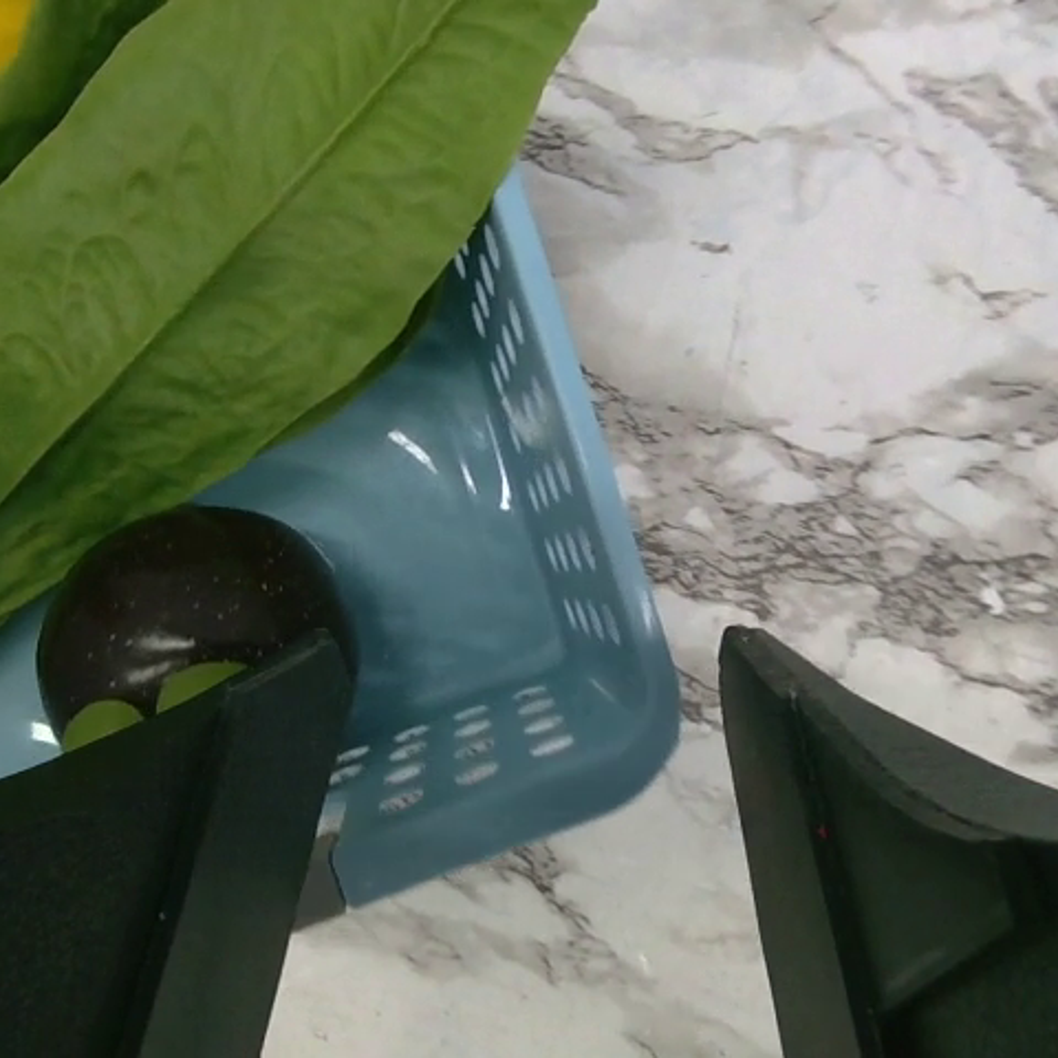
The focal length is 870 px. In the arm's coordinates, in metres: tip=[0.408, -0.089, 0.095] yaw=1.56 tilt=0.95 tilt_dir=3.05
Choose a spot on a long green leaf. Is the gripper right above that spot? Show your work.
Long green leaf: at (188, 285)
Going straight down, the gripper lands at: (509, 631)
Error right in the image ≈ -0.060 m
Error up in the image ≈ 0.064 m
Image right, in the arm's axes = (cos(yaw), sin(yaw)) = (cos(1.56), sin(1.56)) = (0.011, 1.000)
Image up, in the arm's axes = (-sin(yaw), cos(yaw)) = (-1.000, 0.011)
Move = error right · image right + error up · image up = -0.060 · (0.011, 1.000) + 0.064 · (-1.000, 0.011) = (-0.065, -0.059) m
New position = tip + move = (0.408, -0.089) + (-0.065, -0.059) = (0.343, -0.148) m
Distance to move = √((-0.065)² + (-0.059)²) = 0.088 m
Lined up (within 0.02 m)? 0.088 ≥ 0.02, so no
